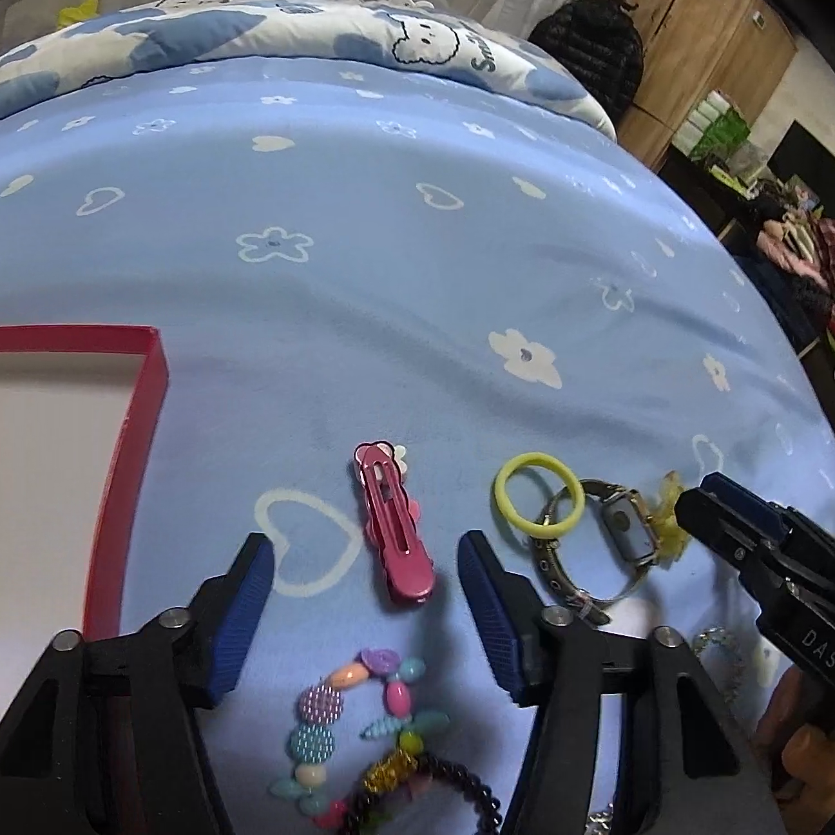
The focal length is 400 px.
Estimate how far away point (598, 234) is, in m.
0.28
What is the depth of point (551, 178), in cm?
32.4
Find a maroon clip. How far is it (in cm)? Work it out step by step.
Position in the image: (391, 527)
Edge pixels: (365, 530), (416, 516)
Size in pixels = sqrt((416 - 365)^2 + (530 - 516)^2) = 53 px
Physical size ≈ 1.7 cm
Distance = focal length * physical size / size in pixels = 400 * 1.7 / 53 = 12.8 cm
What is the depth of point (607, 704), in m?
0.11
